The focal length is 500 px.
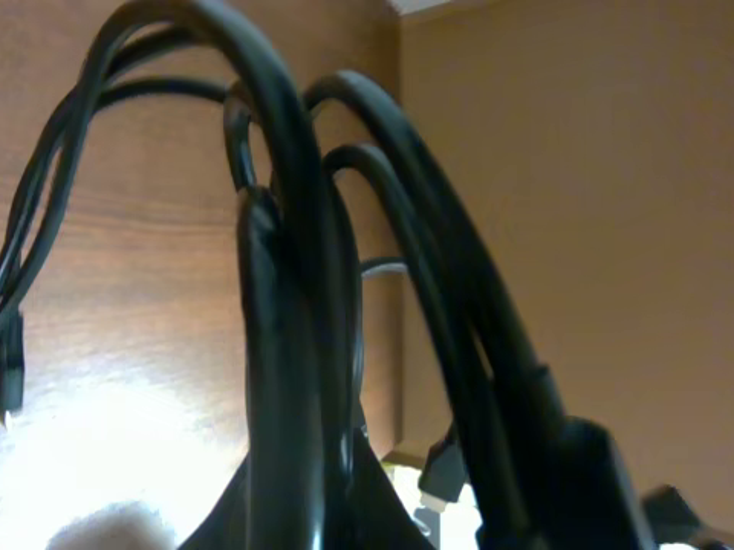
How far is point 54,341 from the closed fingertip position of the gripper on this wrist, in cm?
33.7

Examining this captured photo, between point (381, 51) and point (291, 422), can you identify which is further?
point (381, 51)

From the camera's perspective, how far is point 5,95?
314 millimetres

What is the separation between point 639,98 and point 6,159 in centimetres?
82.2

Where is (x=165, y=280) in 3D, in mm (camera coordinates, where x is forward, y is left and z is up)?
(440, 184, -5)

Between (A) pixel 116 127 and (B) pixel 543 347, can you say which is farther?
(B) pixel 543 347

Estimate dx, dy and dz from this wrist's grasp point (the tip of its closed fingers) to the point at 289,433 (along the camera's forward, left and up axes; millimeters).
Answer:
(-34, 0, 14)

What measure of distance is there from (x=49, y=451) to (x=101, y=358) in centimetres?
7.7

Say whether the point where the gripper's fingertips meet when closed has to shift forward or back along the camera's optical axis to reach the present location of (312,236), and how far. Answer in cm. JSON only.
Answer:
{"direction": "back", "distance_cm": 2.6}

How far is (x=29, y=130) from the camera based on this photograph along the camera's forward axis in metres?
0.329

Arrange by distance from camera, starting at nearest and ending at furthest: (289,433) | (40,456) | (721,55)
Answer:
(289,433)
(40,456)
(721,55)

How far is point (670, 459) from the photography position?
77.0 cm

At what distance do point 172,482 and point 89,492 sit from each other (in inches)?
3.43

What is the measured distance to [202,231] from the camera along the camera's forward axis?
481mm

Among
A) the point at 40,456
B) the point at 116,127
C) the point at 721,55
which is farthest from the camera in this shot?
the point at 721,55

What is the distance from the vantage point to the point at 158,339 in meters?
0.433

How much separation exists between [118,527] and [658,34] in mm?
931

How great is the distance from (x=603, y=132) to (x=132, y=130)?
0.697 meters

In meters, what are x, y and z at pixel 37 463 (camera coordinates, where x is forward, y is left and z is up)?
(0.336, 0.238, -0.137)

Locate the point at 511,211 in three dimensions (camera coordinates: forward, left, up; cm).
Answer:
(86.3, -24.1, 10.7)

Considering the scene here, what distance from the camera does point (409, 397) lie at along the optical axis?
95.4cm

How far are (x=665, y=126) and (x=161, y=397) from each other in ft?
2.559

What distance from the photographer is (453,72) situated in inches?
35.46

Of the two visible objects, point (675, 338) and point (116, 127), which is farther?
point (675, 338)

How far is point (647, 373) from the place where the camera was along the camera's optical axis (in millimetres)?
780

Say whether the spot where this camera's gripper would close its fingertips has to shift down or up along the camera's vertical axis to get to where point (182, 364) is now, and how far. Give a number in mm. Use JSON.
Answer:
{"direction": "down", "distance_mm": 52}

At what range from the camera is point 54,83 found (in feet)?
1.131
